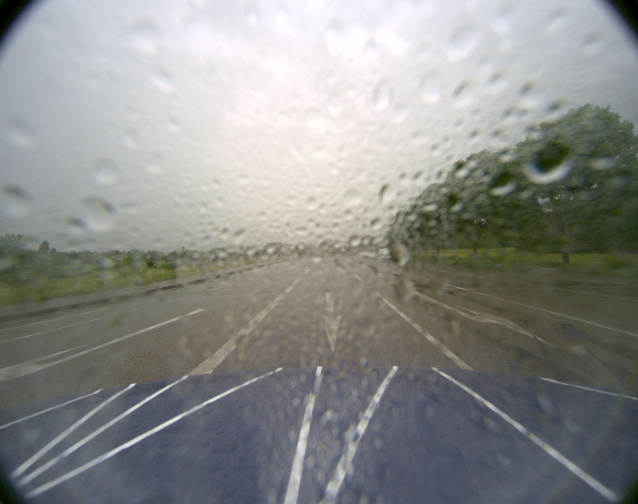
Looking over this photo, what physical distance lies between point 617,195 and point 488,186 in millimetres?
6909

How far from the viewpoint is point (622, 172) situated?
12.9 m

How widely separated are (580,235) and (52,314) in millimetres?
67495

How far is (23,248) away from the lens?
93.0 ft

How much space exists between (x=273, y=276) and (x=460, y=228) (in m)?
28.3

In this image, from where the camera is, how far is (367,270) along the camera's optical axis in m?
18.1

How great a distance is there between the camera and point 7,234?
92.9 feet

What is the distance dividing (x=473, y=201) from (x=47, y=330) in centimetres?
3191

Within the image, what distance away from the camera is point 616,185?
46.3ft

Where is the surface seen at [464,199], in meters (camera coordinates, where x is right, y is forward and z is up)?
(15.06, 23.45, 5.70)

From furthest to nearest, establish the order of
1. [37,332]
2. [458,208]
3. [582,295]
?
1. [458,208]
2. [582,295]
3. [37,332]

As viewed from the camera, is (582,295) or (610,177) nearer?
(582,295)

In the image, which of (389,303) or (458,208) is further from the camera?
(458,208)

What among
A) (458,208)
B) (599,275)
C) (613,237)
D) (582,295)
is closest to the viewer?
(582,295)

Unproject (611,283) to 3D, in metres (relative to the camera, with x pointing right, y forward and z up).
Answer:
(13.29, 10.24, -1.30)

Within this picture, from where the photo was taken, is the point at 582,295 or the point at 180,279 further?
the point at 180,279

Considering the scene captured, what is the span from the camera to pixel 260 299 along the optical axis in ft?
27.5

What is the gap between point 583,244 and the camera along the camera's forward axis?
41089 millimetres

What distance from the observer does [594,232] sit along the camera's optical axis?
39666 mm

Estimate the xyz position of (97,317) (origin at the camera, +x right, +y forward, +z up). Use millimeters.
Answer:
(-6830, 6864, -1940)

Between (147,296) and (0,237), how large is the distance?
120ft

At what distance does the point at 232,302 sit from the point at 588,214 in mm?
25282

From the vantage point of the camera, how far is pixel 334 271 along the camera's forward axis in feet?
59.8
